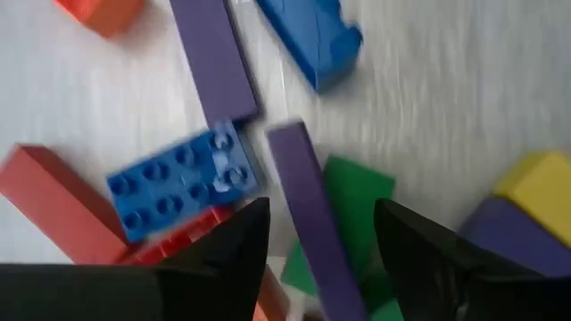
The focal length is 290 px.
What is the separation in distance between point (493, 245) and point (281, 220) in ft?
0.29

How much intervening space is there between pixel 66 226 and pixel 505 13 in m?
0.23

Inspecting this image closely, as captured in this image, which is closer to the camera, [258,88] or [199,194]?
[199,194]

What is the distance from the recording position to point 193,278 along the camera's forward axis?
4.7 centimetres

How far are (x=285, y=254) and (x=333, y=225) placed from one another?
44 mm

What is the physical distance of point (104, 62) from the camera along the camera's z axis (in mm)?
151

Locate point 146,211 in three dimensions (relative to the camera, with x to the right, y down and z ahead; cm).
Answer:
(-6.1, 2.1, 12.3)

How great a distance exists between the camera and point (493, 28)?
133mm

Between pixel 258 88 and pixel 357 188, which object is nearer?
pixel 357 188

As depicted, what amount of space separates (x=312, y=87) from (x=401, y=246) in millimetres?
86

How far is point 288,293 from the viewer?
137mm

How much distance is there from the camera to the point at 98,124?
0.495 feet

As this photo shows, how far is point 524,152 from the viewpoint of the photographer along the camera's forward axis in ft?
0.43

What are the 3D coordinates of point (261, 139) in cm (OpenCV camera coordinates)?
(-1.3, -1.2, 14.2)

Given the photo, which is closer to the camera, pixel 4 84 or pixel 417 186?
pixel 417 186

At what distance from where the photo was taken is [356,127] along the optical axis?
0.451 feet

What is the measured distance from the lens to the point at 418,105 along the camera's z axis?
0.14 metres

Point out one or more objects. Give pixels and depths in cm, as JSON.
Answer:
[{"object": "long purple block", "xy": [303, 201], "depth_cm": 10.3}, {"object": "blue block", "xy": [183, 182], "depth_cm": 12.3}]
